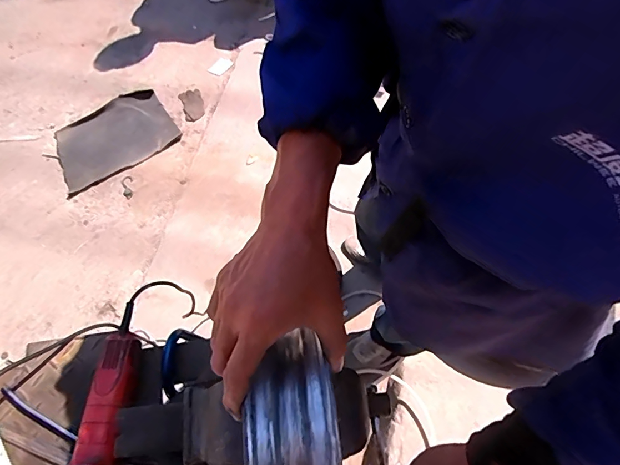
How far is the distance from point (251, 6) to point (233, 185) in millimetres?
1008

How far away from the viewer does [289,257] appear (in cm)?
31.5

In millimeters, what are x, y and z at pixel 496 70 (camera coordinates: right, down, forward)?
(101, -88, 222)

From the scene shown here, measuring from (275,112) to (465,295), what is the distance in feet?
0.979

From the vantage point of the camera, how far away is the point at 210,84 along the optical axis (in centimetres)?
177.2

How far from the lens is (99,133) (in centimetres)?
163.3

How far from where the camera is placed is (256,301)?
301 mm

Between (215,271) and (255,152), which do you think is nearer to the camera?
(215,271)

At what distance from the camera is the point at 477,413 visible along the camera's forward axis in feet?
3.707

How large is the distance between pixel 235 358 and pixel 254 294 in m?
0.051

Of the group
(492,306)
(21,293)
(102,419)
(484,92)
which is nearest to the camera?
(484,92)

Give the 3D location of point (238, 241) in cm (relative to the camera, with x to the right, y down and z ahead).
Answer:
(-25.4, 3.1, 144.7)

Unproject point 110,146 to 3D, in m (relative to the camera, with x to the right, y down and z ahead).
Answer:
(-0.798, -0.342, 1.613)

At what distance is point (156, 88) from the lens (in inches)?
68.67

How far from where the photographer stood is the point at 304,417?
0.331 m

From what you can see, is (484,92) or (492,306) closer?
(484,92)

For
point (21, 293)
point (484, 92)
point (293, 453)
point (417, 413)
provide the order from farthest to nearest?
point (21, 293)
point (417, 413)
point (293, 453)
point (484, 92)

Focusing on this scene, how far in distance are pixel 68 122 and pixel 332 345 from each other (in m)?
1.756

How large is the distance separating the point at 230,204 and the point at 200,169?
7.73 inches

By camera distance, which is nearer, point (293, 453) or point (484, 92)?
point (484, 92)

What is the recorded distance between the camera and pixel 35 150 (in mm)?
1575

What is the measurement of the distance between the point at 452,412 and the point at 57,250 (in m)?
1.386

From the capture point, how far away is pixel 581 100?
0.670 ft
